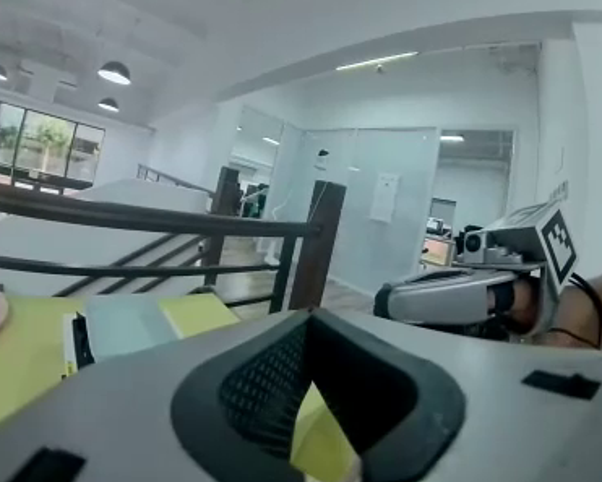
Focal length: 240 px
For my depth test, please say which of pixel (111, 133) and the pan at (127, 327) is the farther object. Use a full sentence. From the camera's viewpoint, the farther of pixel (111, 133) and the pan at (127, 327) is pixel (111, 133).
What is the depth value of pixel (206, 120) in feet? Round it. Use a full sentence. Pixel (206, 120) is at a depth of 12 feet.
Depth to pixel (331, 302), please. (in feet) Round it. Use a full sentence. The z-distance from the camera to pixel (331, 302) is 11 feet.
How much is the distance from pixel (515, 169) to the pan at (127, 327) in feet? Round it. Use a full sentence. From pixel (515, 169) to the pan at (127, 327) it is 11 feet.
